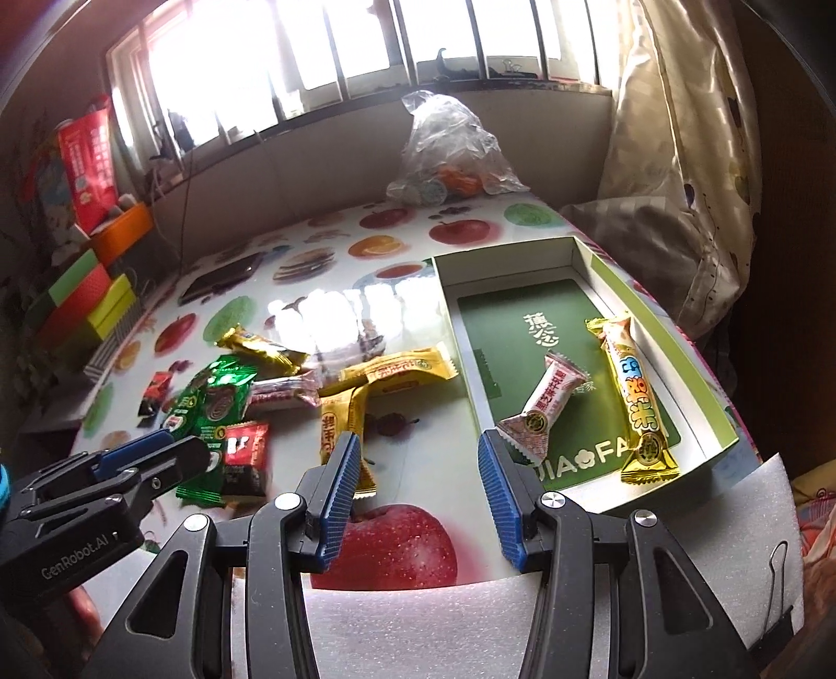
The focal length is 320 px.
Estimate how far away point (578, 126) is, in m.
0.500
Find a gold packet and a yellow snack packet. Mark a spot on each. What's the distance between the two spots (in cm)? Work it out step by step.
Gold packet: at (648, 463), depth ≈ 13.4 cm
Yellow snack packet: at (398, 371), depth ≈ 21.6 cm
Offset across the image ≈ 14.6 cm
Depth offset = 21.6 - 13.4 = 8.2 cm
Straight-line distance = √(offset across the image² + depth offset²) = √(14.6² + 8.2²) = 16.7 cm
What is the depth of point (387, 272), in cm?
35.4
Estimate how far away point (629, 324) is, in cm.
20.1
